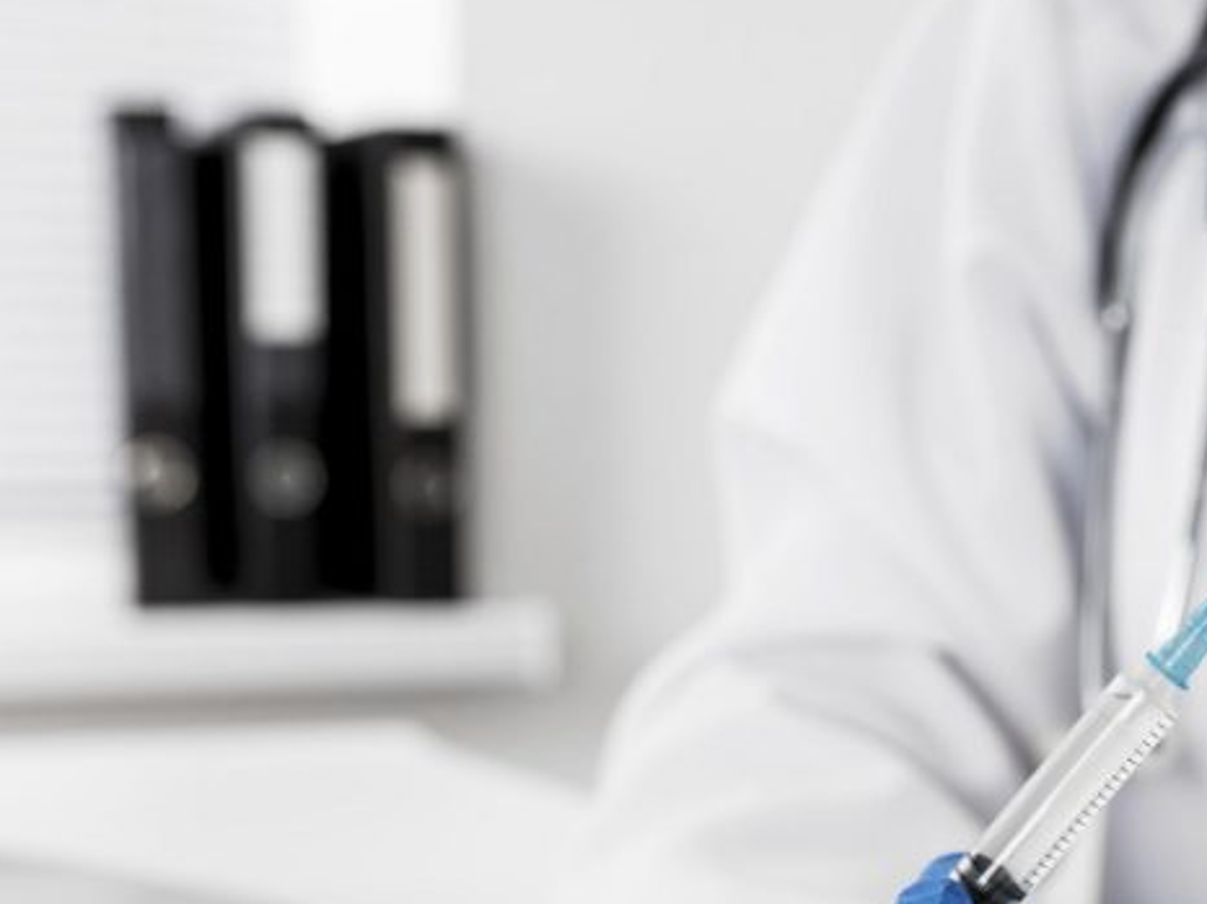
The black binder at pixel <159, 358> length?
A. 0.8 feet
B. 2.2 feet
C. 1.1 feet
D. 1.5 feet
C
